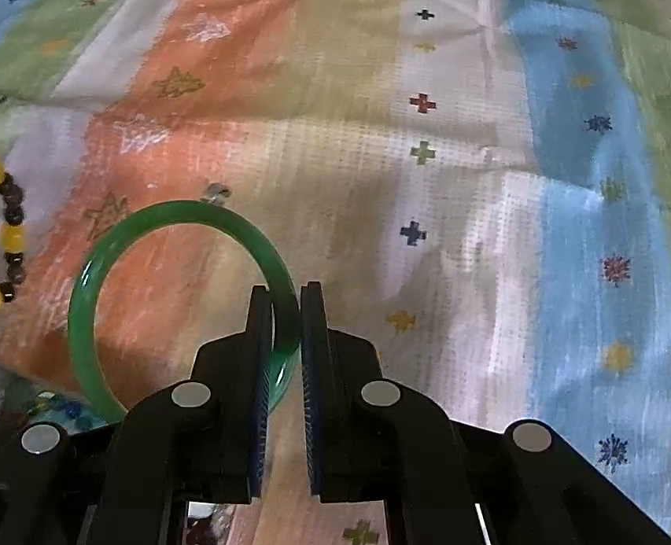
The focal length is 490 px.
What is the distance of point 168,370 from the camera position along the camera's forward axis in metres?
0.251

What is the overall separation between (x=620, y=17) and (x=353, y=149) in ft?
1.207

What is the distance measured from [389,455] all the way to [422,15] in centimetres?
40.2

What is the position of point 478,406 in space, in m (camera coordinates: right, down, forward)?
(0.075, 0.072, 0.240)

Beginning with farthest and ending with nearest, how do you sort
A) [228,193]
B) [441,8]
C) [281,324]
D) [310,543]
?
[441,8] > [228,193] > [310,543] > [281,324]

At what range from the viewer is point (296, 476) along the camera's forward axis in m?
0.229

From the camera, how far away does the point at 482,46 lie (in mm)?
364

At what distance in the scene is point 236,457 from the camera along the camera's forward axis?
0.240ft

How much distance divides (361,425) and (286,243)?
213 mm

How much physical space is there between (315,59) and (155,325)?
0.234 metres

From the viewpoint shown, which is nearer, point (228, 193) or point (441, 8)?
point (228, 193)

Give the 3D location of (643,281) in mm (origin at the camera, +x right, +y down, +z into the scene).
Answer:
(204, 15, 275)

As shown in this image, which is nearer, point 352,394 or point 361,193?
point 352,394

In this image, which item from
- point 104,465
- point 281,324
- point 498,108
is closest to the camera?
point 104,465

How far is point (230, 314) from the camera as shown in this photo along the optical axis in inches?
10.52

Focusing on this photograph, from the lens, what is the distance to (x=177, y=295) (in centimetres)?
27.0

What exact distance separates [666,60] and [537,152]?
0.816 ft

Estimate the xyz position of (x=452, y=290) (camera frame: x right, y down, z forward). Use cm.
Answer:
(6.6, 1.1, 26.9)

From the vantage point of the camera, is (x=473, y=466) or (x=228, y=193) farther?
(x=228, y=193)

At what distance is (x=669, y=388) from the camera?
0.247 metres

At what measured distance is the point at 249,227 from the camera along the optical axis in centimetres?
13.3

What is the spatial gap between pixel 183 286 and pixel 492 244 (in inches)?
7.30

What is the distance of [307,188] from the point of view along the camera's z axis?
0.992 ft
